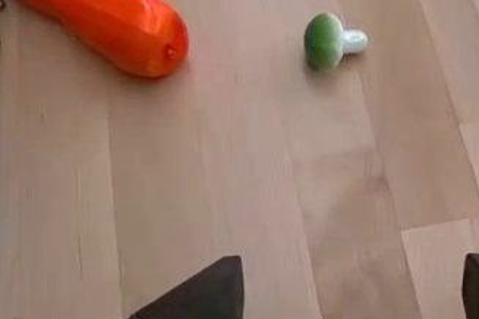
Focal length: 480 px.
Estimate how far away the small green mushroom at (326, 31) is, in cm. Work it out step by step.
Real size ≈ 2.6 cm
Edge pixels: (318, 15), (342, 59)
Size in pixels = √((342 − 318)² + (59 − 15)²) = 50 px
Depth = focal length × real size / size in pixels = 480 × 2.6 / 50 = 25.0 cm
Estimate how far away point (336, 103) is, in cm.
26.6
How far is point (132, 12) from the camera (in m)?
0.24
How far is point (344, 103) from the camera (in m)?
0.27
